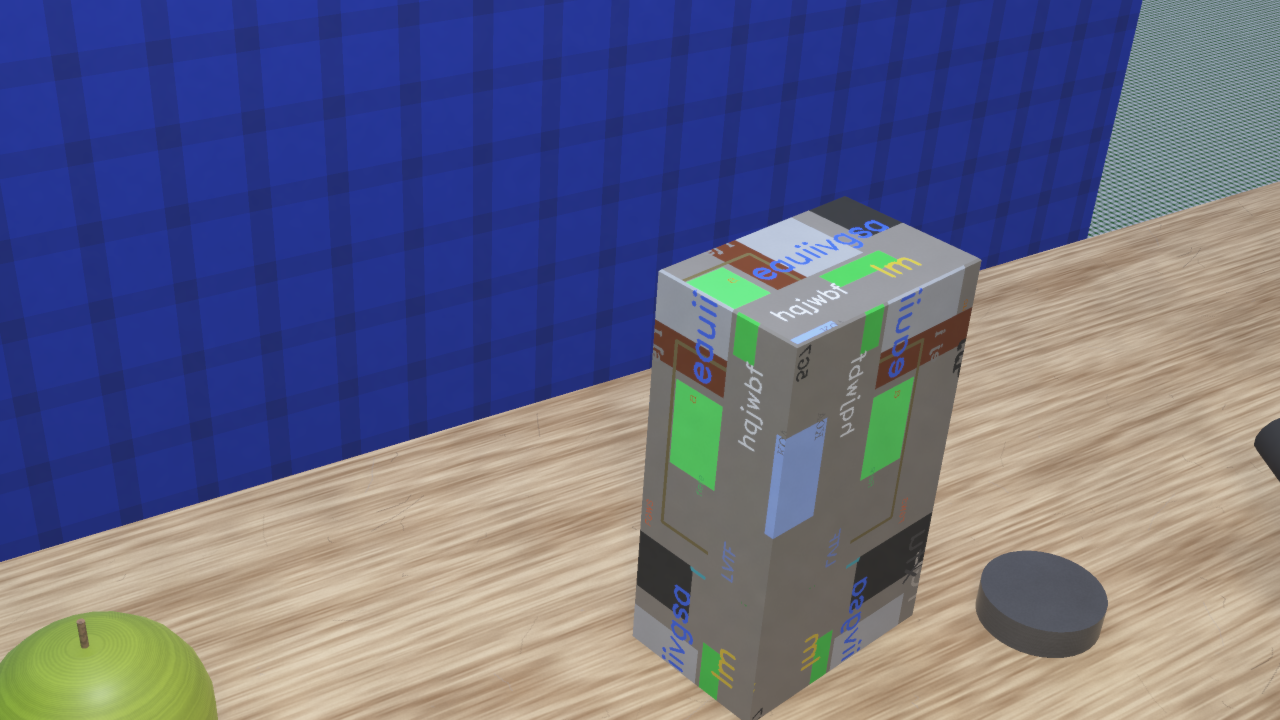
1. From the camera's point of view, which is nearer: the cap at 1041,604 or the box at 795,446?
box
2. how far is it the box at 795,446 to the cap at 1041,604
(in inches)
6.6
3. how far between the surface at 771,403 and the surface at 771,688
(in inches)
4.9
4. Please tell me the depth of the surface at 771,403 as seen from the camera. (in inches)
19.6
5. Which has the larger distance to the camera, the surface at 771,688 or the surface at 1237,435?
surface at 1237,435
6. What distance separates the surface at 831,571 from the camera? (in inches)
22.0
